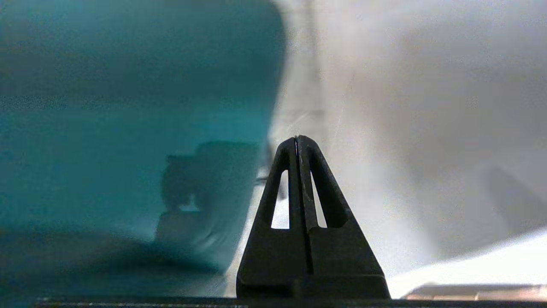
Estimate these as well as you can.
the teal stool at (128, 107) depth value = 22.5 centimeters
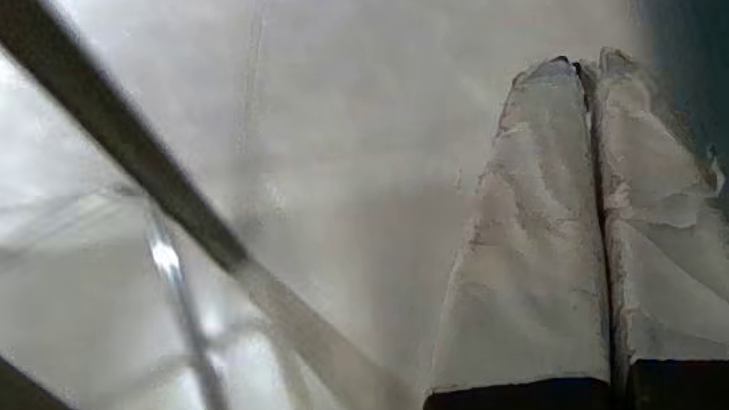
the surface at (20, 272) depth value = 105.0 centimeters
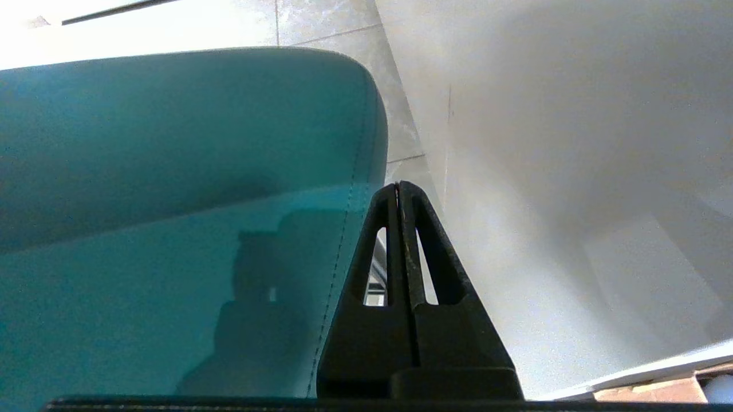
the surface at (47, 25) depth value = 162.5 centimeters
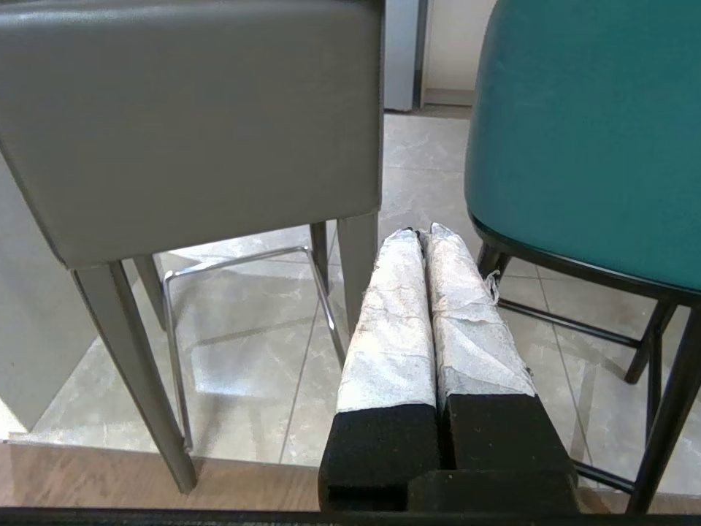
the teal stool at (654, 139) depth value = 38.6 centimeters
